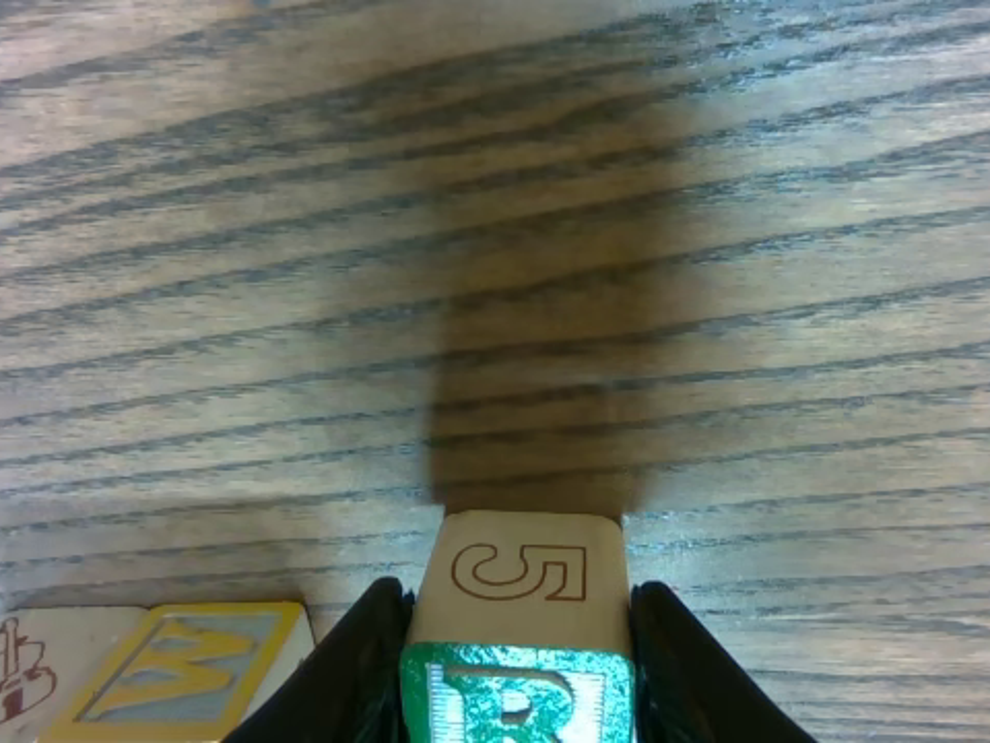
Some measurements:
Lateral offset, tool tip to the cube at <514, 574>?
4 mm left.
